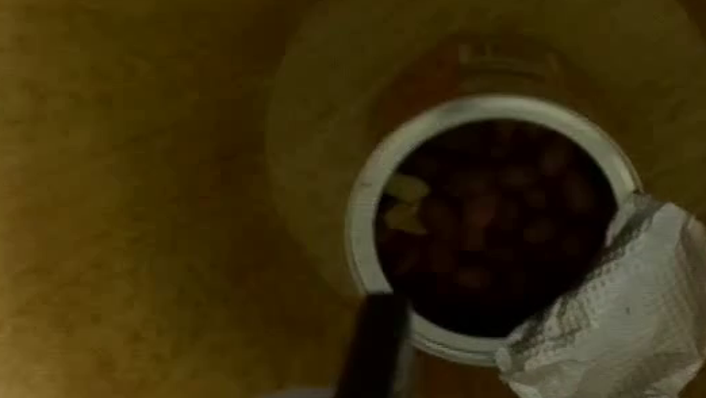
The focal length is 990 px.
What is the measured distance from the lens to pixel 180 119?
0.961 ft

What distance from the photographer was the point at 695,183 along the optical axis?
0.327m

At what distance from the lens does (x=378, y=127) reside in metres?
0.304

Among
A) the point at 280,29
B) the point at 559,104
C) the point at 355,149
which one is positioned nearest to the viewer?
the point at 559,104

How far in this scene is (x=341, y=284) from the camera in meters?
0.356

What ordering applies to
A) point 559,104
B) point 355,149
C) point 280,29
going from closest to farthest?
point 559,104
point 280,29
point 355,149

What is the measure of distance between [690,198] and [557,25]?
7.7 centimetres

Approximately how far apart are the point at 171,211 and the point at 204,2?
0.220 ft

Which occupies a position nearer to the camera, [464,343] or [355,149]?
[464,343]

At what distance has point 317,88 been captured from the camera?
0.325 m

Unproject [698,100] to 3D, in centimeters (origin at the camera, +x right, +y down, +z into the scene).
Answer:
(11.4, -3.2, 31.6)

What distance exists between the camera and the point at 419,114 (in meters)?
0.262

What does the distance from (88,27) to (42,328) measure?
79mm

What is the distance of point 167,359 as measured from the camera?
0.985 feet

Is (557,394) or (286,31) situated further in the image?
(286,31)

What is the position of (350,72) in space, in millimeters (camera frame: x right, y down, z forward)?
(0, -41, 322)

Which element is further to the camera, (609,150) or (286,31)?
(286,31)

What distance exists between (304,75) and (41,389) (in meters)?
0.124

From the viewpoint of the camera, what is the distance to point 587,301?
27.1cm

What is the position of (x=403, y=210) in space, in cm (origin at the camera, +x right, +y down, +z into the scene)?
(1.5, 0.3, 29.4)

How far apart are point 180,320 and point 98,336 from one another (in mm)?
31

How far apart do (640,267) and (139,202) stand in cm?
14.0

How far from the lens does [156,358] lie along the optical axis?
297 mm
